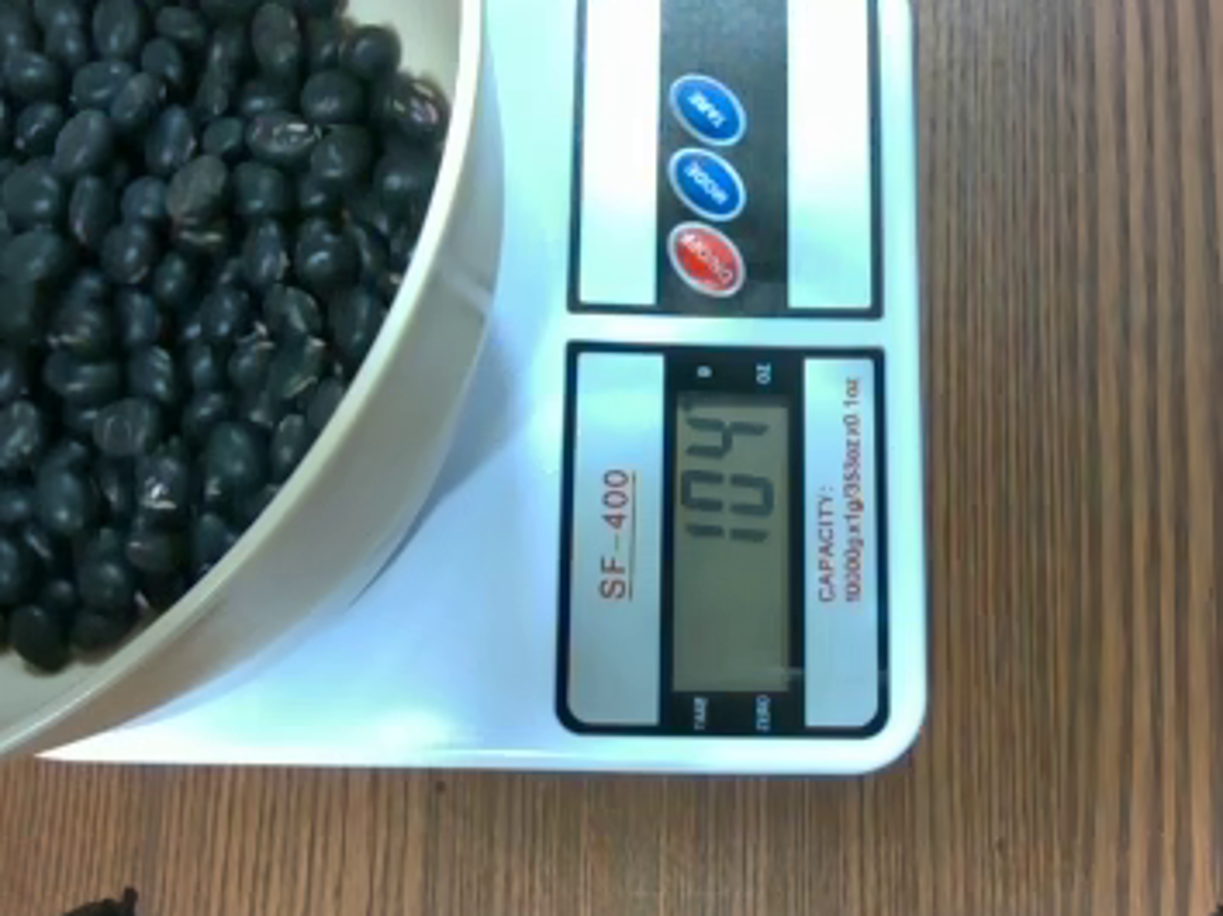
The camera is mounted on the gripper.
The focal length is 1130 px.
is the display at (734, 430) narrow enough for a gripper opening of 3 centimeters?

Yes

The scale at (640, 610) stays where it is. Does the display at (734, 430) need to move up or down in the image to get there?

down

